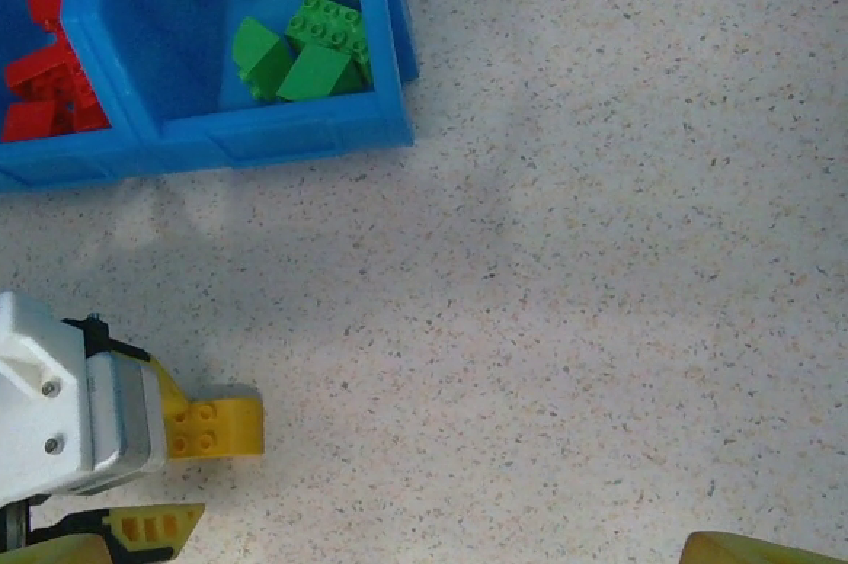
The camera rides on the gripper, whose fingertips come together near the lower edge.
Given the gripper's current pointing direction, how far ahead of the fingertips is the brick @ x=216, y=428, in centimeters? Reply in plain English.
For the fingertips to be even with the brick @ x=216, y=428, the arm must advance 19.6 cm.
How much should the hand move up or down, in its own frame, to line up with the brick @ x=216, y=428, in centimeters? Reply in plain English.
The up/down offset of the brick @ x=216, y=428 from the tool axis, in gripper coordinates, is 10.6 cm down.
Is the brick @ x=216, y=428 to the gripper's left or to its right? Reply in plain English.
Aligning the TCP with the brick @ x=216, y=428 requires a shift to the left.
